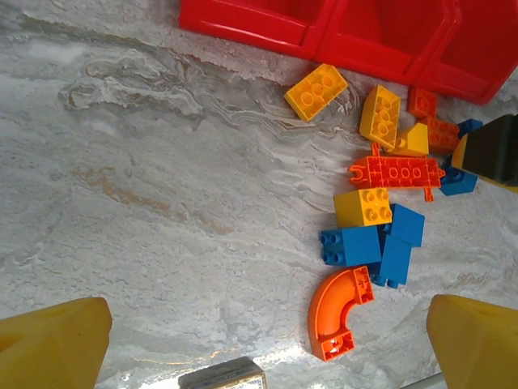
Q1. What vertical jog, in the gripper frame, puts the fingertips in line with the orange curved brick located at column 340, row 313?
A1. 142 millimetres down

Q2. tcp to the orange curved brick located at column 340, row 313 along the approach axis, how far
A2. Approx. 138 millimetres

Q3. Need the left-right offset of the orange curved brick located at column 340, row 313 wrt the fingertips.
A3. 65 millimetres right

